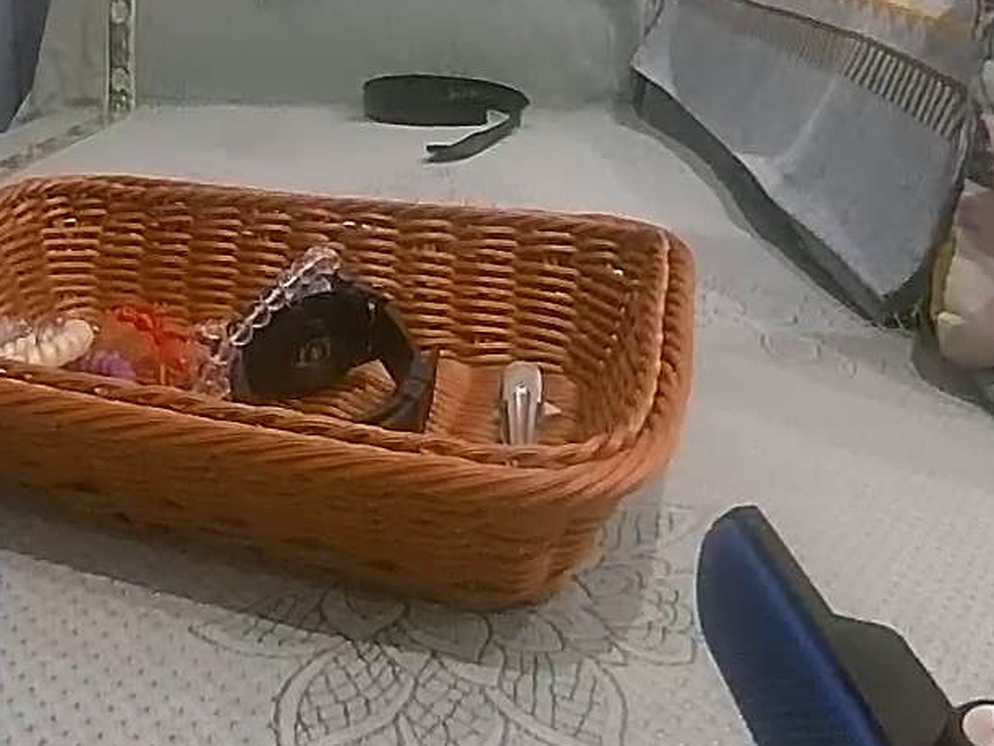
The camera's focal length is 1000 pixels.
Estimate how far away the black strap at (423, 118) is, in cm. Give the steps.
Actual size ≈ 16.8 cm
Opposite edges: (368, 118), (520, 118)
Size in the image = 520 - 368 = 152 px
Depth = focal length * actual size / size in the image = 1000 * 16.8 / 152 = 110.5 cm
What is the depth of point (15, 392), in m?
0.252
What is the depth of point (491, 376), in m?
0.373
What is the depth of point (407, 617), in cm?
25.8
